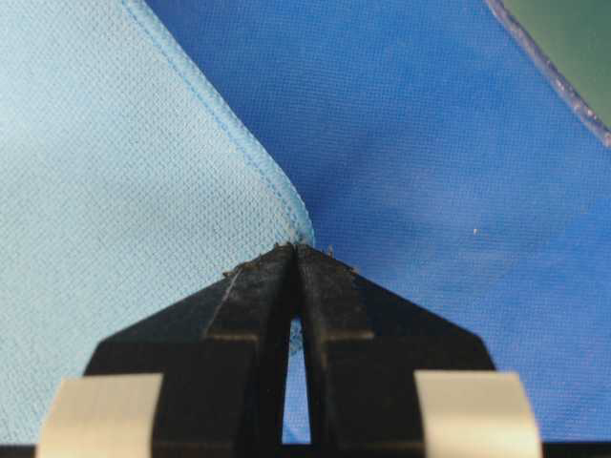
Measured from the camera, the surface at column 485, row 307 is 18.7 centimeters away.
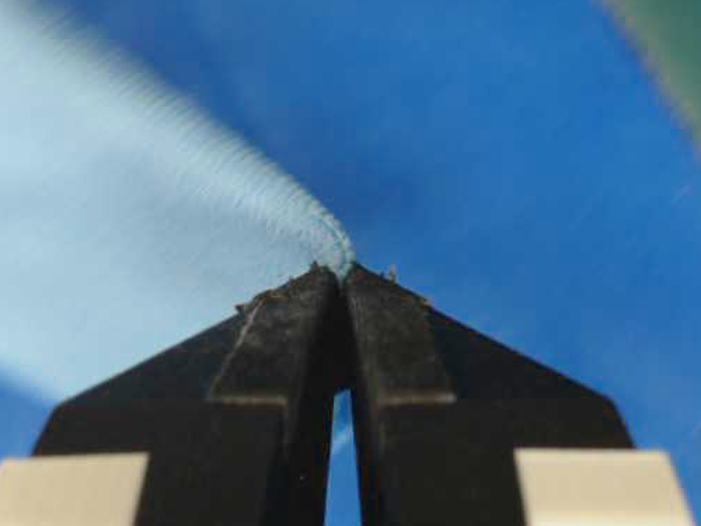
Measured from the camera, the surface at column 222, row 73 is 36.0 centimeters away.
